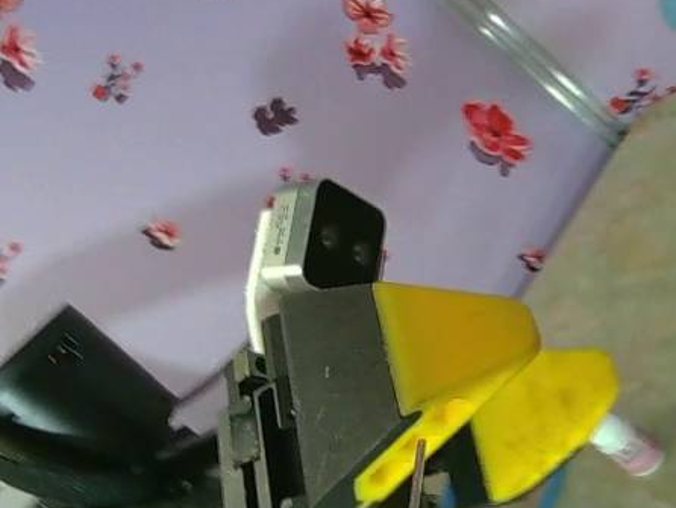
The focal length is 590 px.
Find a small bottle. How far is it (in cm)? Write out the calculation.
Pixel: (616, 435)
Edges: (617, 462), (639, 433)
Size in the image = sqrt((639 - 617)**2 + (462 - 433)**2) = 36 px
True size ~ 2.4 cm
Distance from the camera = focal length * true size / size in the image = 590 * 2.4 / 36 = 39.3 cm
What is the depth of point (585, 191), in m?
0.884
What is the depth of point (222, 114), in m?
0.756
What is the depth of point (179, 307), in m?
0.736
